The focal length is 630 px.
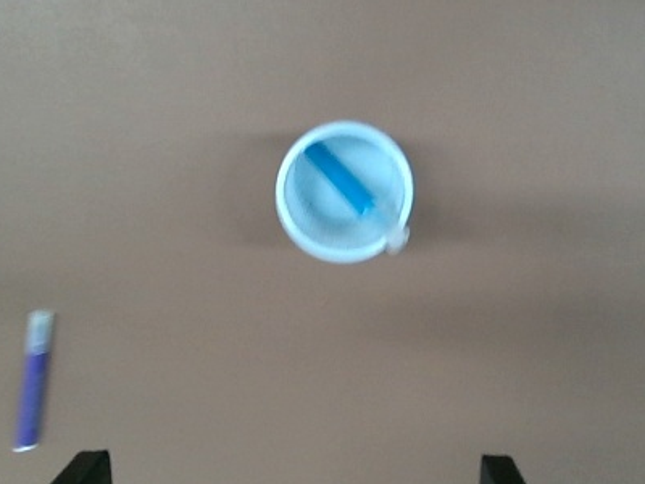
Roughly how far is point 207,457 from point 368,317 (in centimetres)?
19.8

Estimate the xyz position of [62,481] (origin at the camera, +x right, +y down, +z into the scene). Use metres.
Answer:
(-0.056, 0.051, 0.134)

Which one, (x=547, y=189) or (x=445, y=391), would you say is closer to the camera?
(x=547, y=189)

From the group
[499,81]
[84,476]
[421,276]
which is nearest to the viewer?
[84,476]

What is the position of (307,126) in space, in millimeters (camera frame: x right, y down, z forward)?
(-12, -92, 498)

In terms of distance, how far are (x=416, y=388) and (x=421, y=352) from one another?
0.034m

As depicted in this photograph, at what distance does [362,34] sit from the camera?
0.480 metres

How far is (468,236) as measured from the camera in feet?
1.687

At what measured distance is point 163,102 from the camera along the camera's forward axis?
1.630ft

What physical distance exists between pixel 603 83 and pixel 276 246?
0.292 meters

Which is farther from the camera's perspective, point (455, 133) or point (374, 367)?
point (374, 367)

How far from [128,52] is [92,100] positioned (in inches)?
1.88

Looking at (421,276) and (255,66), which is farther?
(421,276)

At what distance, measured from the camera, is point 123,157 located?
1.665 feet

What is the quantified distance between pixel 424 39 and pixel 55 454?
0.484m

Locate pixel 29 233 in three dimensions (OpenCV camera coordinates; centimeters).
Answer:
(-24.3, -0.7, 52.4)

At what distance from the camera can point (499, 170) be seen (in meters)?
0.501

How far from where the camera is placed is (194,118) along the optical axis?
1.636ft

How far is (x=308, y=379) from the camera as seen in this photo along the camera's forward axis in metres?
0.549

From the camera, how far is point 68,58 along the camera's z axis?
0.491 metres

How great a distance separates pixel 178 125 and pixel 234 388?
0.756ft

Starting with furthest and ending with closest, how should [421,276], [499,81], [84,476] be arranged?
1. [421,276]
2. [499,81]
3. [84,476]

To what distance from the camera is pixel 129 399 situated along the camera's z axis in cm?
55.7
